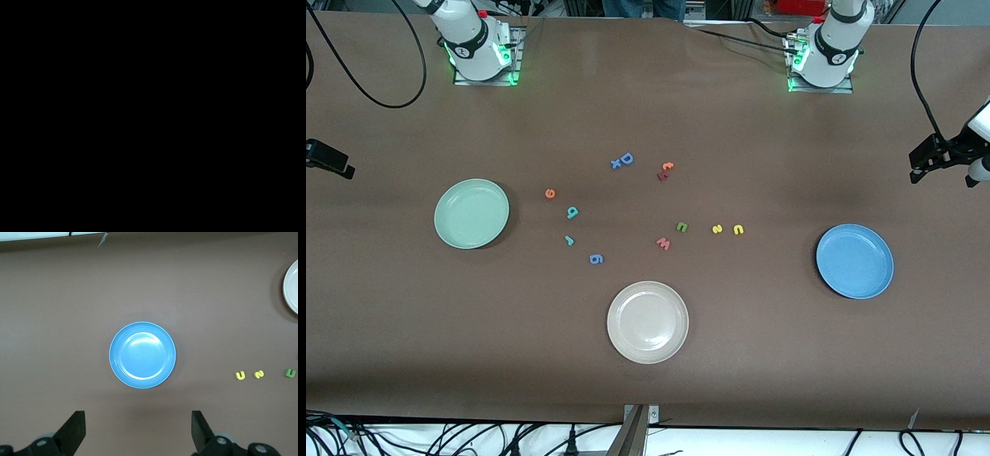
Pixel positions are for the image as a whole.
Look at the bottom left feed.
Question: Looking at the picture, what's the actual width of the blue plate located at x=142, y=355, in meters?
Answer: 0.200 m or so.

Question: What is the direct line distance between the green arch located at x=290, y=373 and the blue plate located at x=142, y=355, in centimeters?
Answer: approx 44.9 cm

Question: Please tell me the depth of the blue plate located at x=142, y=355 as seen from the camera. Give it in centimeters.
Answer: Roughly 55.0 cm from the viewpoint.

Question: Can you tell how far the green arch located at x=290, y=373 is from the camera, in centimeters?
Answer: Depth: 53.7 cm.

